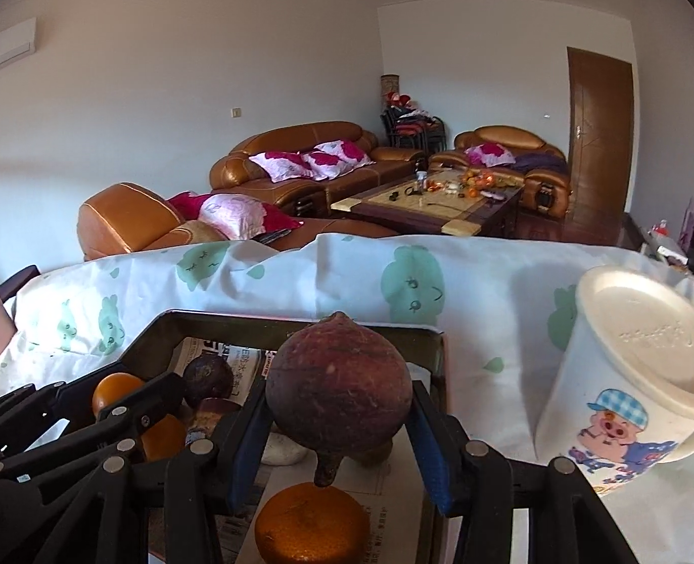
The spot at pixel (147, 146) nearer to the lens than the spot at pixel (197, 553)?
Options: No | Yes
No
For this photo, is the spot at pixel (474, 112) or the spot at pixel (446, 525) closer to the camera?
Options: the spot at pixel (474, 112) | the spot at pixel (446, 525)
the spot at pixel (446, 525)
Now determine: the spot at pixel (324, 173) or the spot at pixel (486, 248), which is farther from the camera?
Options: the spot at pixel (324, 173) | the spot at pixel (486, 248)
the spot at pixel (324, 173)
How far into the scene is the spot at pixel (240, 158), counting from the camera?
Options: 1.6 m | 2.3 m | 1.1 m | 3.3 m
2.3 m
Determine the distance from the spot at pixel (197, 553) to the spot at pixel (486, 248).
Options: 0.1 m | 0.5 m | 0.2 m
0.2 m
